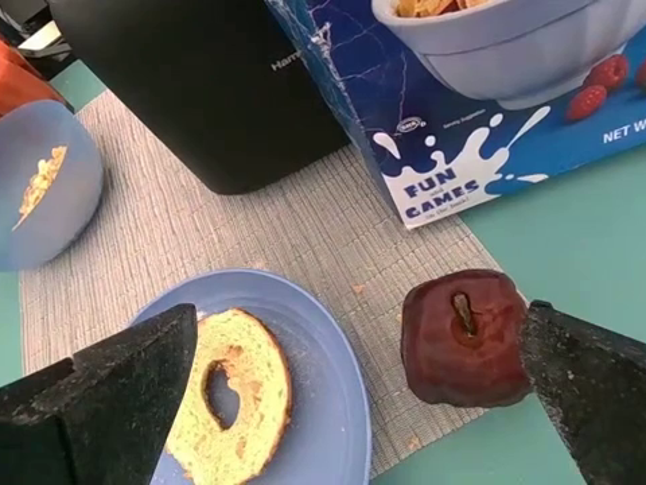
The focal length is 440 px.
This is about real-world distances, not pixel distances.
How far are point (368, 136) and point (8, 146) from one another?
41.1 cm

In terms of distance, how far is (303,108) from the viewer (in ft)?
0.899

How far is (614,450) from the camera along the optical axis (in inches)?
3.01

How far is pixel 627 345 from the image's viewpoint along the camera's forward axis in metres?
0.079

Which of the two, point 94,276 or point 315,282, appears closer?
point 315,282

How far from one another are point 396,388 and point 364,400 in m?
0.034

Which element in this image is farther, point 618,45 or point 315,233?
point 315,233

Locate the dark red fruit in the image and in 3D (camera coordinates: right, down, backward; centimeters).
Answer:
(464, 337), at (5.6, 3.8, -17.4)

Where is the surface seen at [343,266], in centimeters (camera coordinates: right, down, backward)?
(1.3, 1.5, -28.5)

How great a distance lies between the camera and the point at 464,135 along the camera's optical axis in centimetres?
21.6

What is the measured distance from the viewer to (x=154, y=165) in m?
0.408

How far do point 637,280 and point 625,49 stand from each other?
11.0cm

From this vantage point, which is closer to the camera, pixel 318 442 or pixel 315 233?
pixel 318 442

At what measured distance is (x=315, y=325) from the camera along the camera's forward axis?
0.254 metres

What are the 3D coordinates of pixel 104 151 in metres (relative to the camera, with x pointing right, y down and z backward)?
(-0.232, -0.096, -0.451)

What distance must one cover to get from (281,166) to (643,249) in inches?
8.76

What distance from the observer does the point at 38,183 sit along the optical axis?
424 mm

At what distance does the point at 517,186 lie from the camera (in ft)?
0.813
